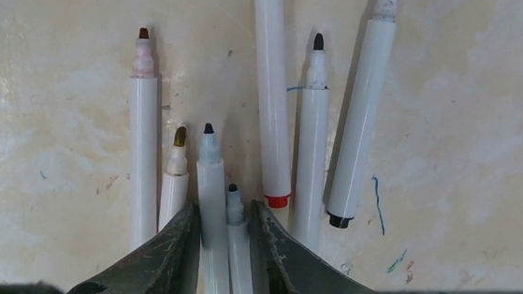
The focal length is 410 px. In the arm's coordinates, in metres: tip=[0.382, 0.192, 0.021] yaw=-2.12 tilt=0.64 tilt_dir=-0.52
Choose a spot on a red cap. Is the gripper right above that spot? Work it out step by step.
Red cap: at (278, 202)
Where the gripper would land: (225, 210)
Offset right in the picture ≈ 0.018 m
Offset up in the picture ≈ 0.005 m
Picture right, in the arm's axes = (cos(yaw), sin(yaw)) = (cos(-2.12), sin(-2.12)) = (-0.522, -0.853)
Picture up, in the arm's axes = (-sin(yaw), cos(yaw)) = (0.853, -0.522)
Move = offset right * picture right + offset up * picture up = 0.018 * (-0.522, -0.853) + 0.005 * (0.853, -0.522) = (-0.005, -0.018) m
Target = tip + move = (0.382, 0.192) + (-0.005, -0.018) = (0.377, 0.174) m
Length of the move = sqrt((-0.005)^2 + (-0.018)^2) = 0.019 m
Lined up (within 0.02 m)? 0.019 < 0.02, so yes
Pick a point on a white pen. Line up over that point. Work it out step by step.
White pen: at (380, 32)
Where the gripper would land: (225, 210)
Offset right in the picture ≈ 0.049 m
Offset up in the picture ≈ 0.063 m
Picture right, in the arm's axes = (cos(yaw), sin(yaw)) = (cos(-2.12), sin(-2.12)) = (-0.522, -0.853)
Picture up, in the arm's axes = (-sin(yaw), cos(yaw)) = (0.853, -0.522)
Move = offset right * picture right + offset up * picture up = 0.049 * (-0.522, -0.853) + 0.063 * (0.853, -0.522) = (0.028, -0.075) m
Target = tip + move = (0.382, 0.192) + (0.028, -0.075) = (0.410, 0.117) m
Length of the move = sqrt(0.028^2 + (-0.075)^2) = 0.080 m
Lined up before moving (within 0.02 m)? 0.080 >= 0.02, so no
